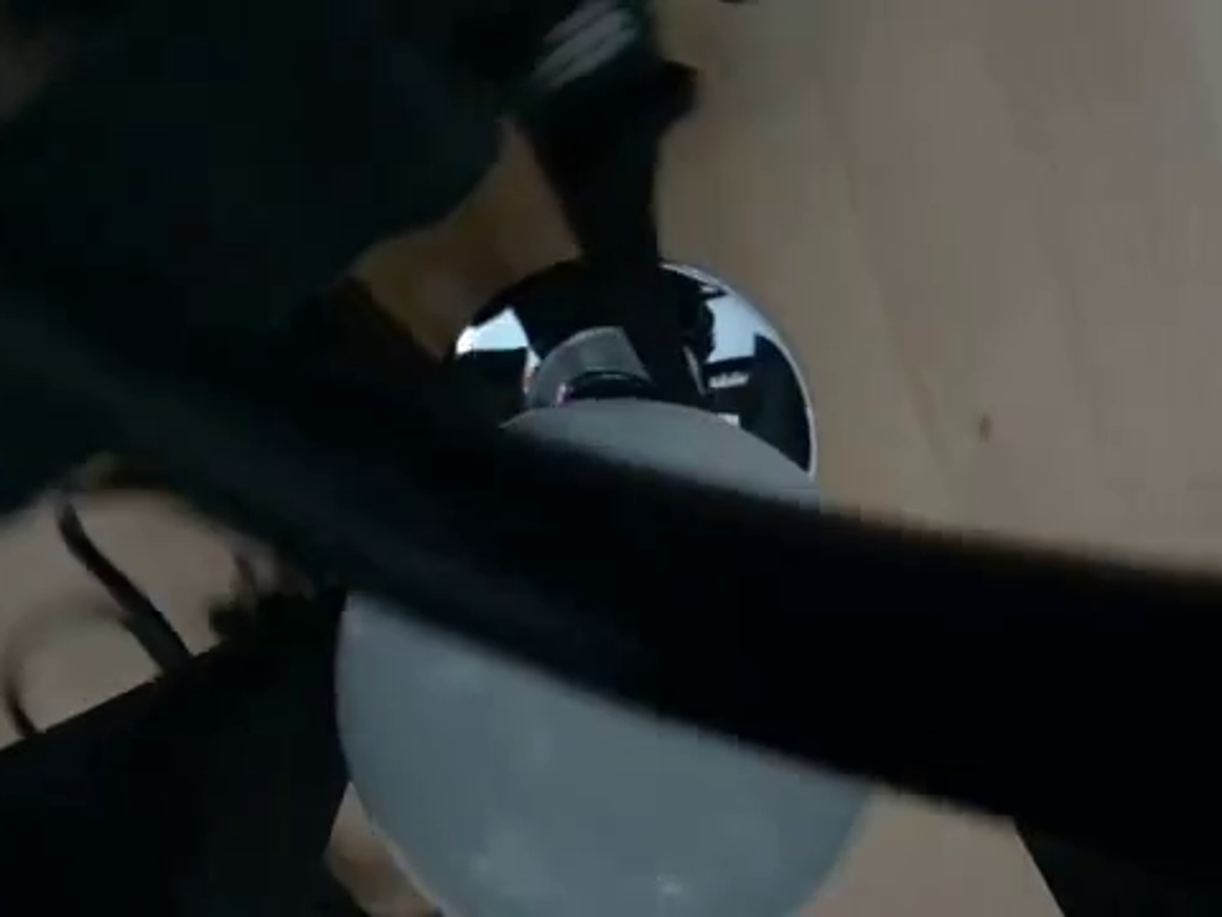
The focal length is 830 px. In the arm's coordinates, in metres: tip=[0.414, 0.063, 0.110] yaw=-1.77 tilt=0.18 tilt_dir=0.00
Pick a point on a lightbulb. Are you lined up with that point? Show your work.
Lightbulb: pixel (576, 739)
Spot straight below the gripper: (636, 456)
Gap right in the picture ≈ -0.010 m
Gap up in the picture ≈ -0.006 m
Picture right, in the arm's axes = (cos(yaw), sin(yaw)) = (cos(-1.77), sin(-1.77)) = (-0.198, -0.980)
Picture up, in the arm's axes = (-sin(yaw), cos(yaw)) = (0.980, -0.198)
Move = gap right × picture right + gap up × picture up = -0.010 × (-0.198, -0.980) + (-0.006) × (0.980, -0.198) = (-0.004, 0.011) m
Target = tip + move = (0.414, 0.063) + (-0.004, 0.011) = (0.410, 0.074) m
Distance to move = √((-0.004)² + 0.011²) = 0.012 m
Lined up (within 0.02 m)? 0.012 < 0.02, so yes
